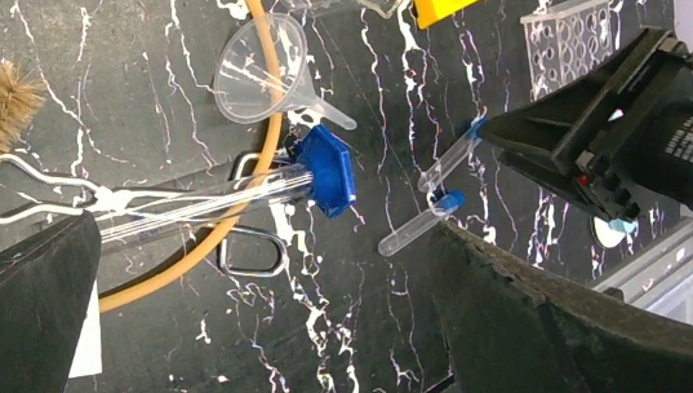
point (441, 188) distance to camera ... 44.7 cm.
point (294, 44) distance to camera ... 34.4 cm.
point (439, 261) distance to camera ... 14.5 cm.
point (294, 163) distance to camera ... 35.2 cm.
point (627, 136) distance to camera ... 33.9 cm.
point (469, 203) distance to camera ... 47.0 cm.
